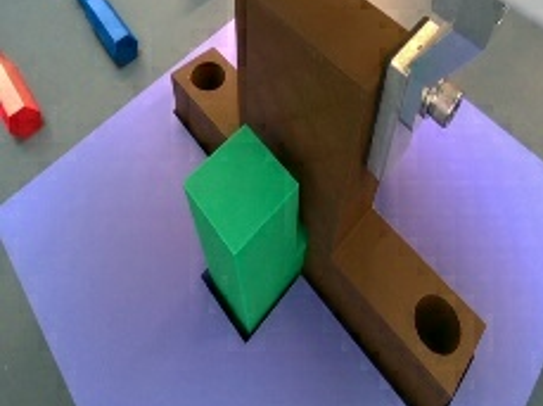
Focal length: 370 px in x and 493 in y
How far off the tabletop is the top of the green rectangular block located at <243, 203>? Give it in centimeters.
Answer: 11.2 centimeters
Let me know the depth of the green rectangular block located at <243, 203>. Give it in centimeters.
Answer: 12.9 centimeters
